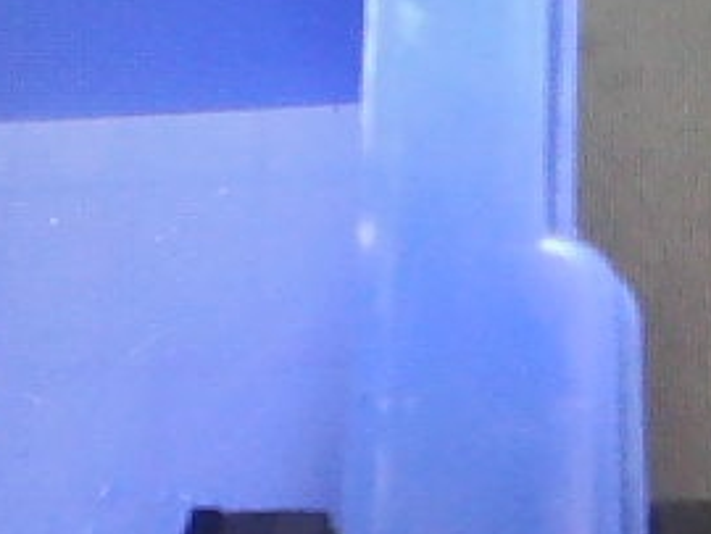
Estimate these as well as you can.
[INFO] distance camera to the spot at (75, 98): 12.4 in
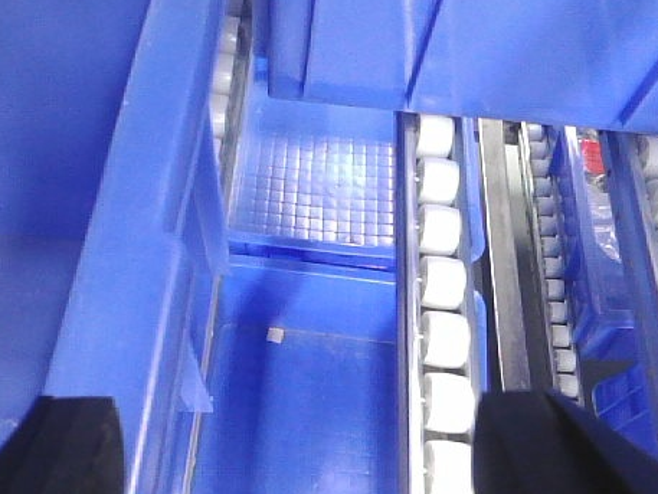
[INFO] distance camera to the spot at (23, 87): 10.4 in
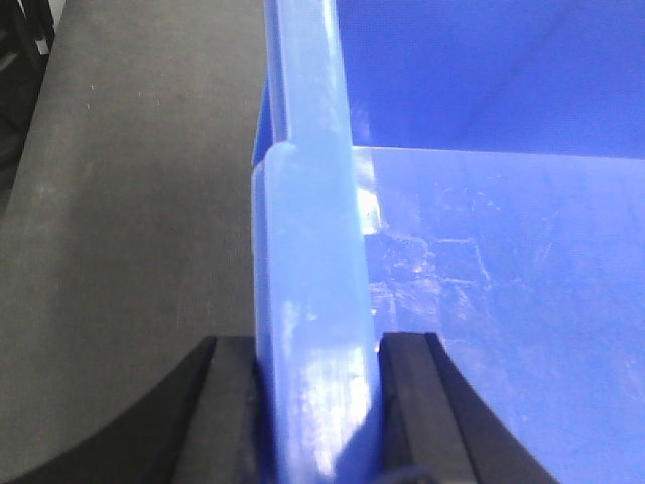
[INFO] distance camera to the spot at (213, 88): 25.4 in
